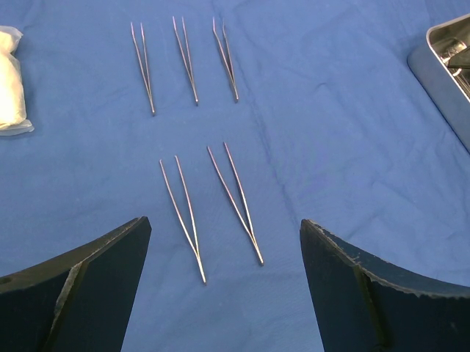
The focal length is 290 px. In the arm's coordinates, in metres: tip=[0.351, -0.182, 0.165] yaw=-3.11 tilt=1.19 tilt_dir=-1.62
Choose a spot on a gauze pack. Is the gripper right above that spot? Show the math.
Gauze pack: at (11, 81)
Spot straight below the gripper: (199, 250)
Error right in the image ≈ -0.186 m
Error up in the image ≈ 0.149 m
Image right, in the arm's axes = (cos(yaw), sin(yaw)) = (cos(-3.11), sin(-3.11)) = (-1.000, -0.032)
Image up, in the arm's axes = (-sin(yaw), cos(yaw)) = (0.032, -1.000)
Move = error right · image right + error up · image up = -0.186 · (-1.000, -0.032) + 0.149 · (0.032, -1.000) = (0.191, -0.143) m
Goal = tip + move = (0.351, -0.182) + (0.191, -0.143) = (0.542, -0.325) m
Distance to move = √(0.191² + (-0.143)²) = 0.239 m
Lined up (within 0.02 m)? 0.239 ≥ 0.02, so no
